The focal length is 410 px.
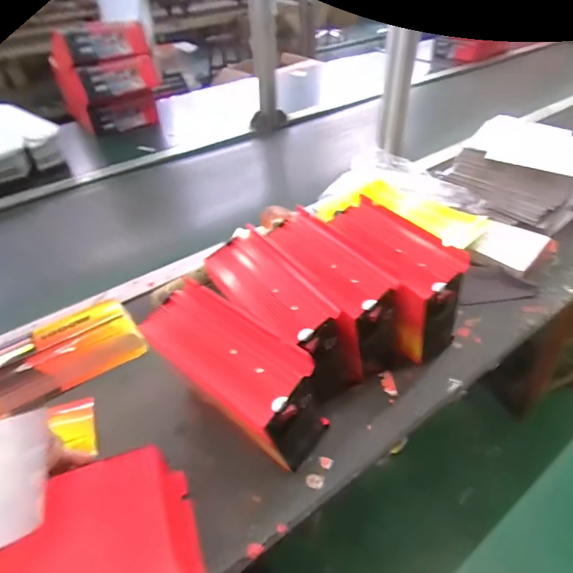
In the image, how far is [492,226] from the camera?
2.174 feet

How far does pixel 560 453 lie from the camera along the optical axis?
1.128 meters

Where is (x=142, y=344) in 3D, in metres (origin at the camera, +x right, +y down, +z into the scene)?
(-0.192, 0.078, 0.545)

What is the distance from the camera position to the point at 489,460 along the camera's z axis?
3.489ft

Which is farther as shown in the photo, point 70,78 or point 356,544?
point 70,78

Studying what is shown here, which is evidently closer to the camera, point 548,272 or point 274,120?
point 548,272

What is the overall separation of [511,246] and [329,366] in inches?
15.15

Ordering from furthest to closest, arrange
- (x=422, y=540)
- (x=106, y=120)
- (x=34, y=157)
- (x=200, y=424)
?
(x=106, y=120) > (x=422, y=540) > (x=34, y=157) > (x=200, y=424)

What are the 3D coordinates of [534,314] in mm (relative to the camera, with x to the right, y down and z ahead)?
(343, 38, 568)

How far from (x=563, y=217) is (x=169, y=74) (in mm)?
2143

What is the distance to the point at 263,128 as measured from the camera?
104.1cm

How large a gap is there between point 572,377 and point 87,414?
132.3 centimetres

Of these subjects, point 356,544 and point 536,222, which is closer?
point 536,222

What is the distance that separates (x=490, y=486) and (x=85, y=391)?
100.5 cm

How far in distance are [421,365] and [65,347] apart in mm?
447

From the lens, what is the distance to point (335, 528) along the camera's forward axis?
872 millimetres

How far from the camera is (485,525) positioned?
995 millimetres

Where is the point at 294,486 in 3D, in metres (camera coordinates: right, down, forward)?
(0.008, 0.201, 0.412)

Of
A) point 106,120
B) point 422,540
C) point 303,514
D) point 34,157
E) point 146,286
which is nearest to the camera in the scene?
point 303,514

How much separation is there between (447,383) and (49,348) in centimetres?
48.8

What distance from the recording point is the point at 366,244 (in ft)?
1.576

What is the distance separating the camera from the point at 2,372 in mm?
467

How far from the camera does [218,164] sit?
41.81 inches
